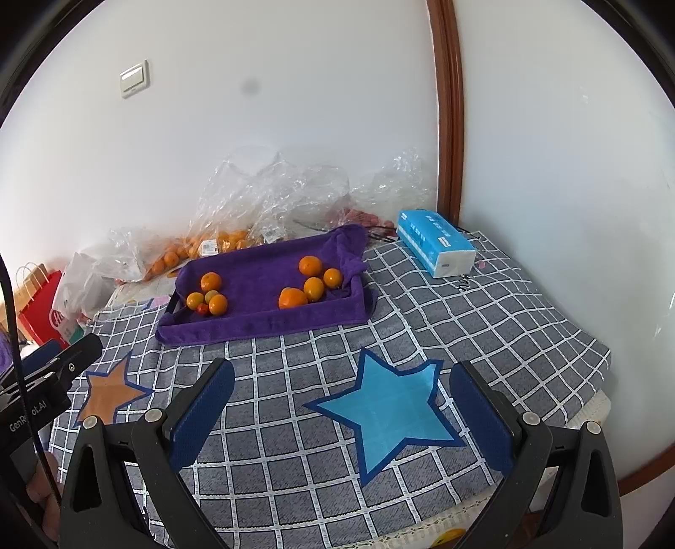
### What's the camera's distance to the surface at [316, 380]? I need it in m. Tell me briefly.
0.298 m from the camera.

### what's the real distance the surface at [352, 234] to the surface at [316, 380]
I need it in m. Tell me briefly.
About 0.316 m.

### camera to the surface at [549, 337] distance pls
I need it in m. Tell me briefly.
0.293 m or so.

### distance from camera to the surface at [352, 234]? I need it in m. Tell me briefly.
Somewhere near 0.520 m.

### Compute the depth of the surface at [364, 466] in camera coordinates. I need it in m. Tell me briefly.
Estimated at 0.211 m.

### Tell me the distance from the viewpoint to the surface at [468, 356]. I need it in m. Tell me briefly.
About 0.292 m.

